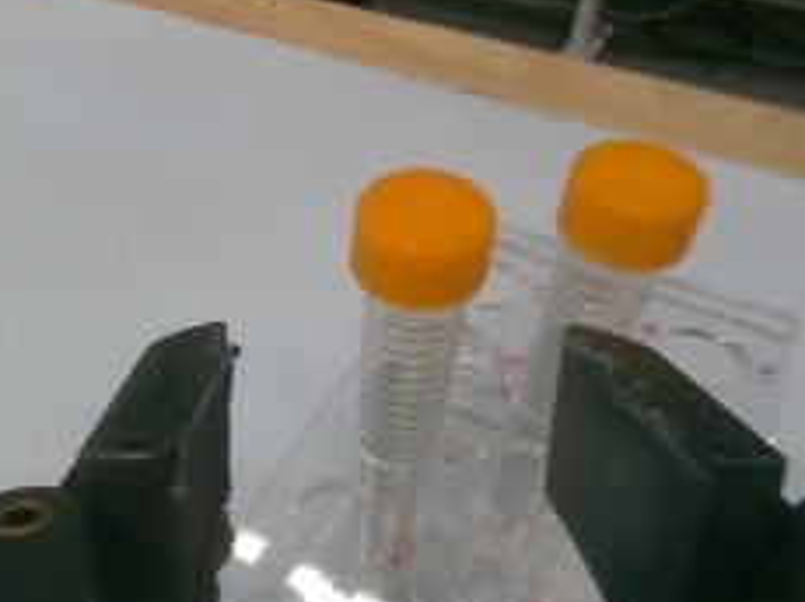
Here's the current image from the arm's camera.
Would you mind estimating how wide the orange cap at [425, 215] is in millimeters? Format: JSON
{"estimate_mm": 19}
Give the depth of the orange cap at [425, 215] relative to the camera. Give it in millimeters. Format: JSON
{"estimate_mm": 109}
